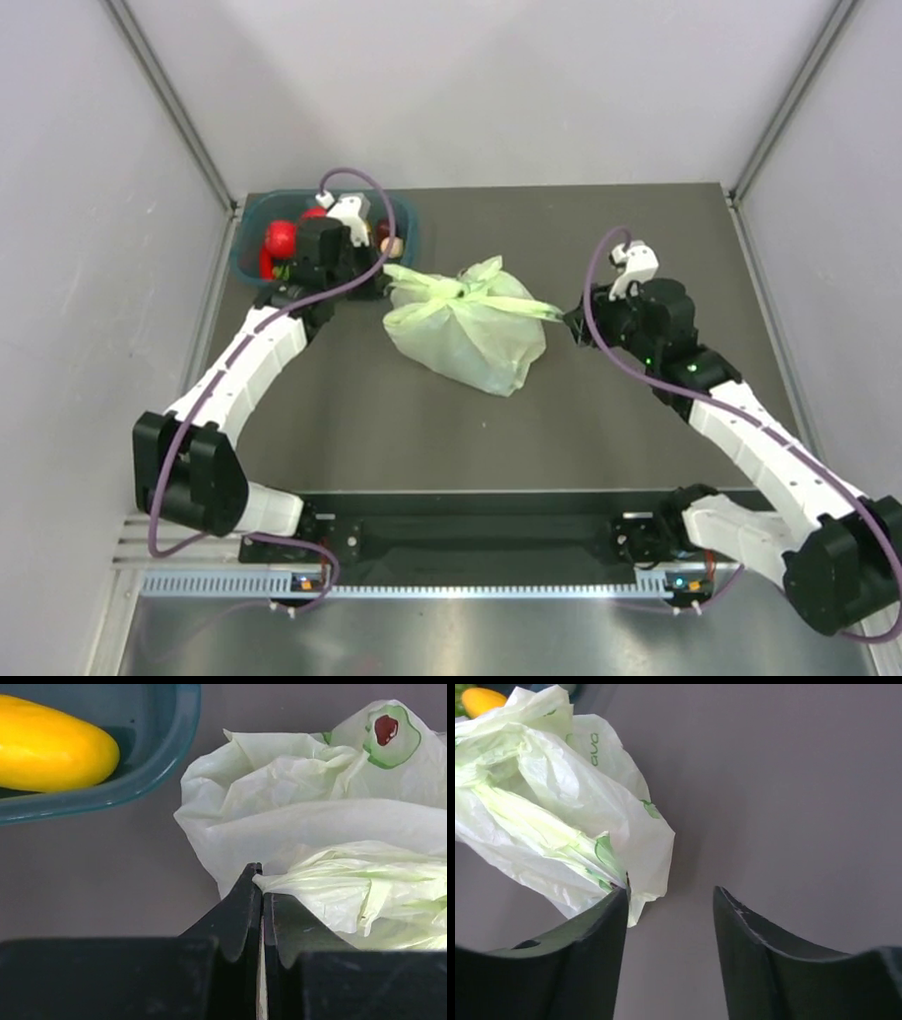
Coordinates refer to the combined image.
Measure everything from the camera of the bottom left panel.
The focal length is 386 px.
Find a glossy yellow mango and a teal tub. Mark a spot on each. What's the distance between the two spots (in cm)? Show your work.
Glossy yellow mango: pixel (23, 742), depth ≈ 24.4 cm
Teal tub: pixel (183, 695), depth ≈ 25.3 cm
Difference in the image plane ≈ 10.6 cm
Depth difference = 25.3 - 24.4 = 0.9 cm
Straight-line distance = √(difference in the image plane² + depth difference²) = √(10.6² + 0.9²) = 10.6 cm
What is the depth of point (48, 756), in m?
0.251
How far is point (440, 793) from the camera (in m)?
0.197
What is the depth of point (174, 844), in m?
0.323
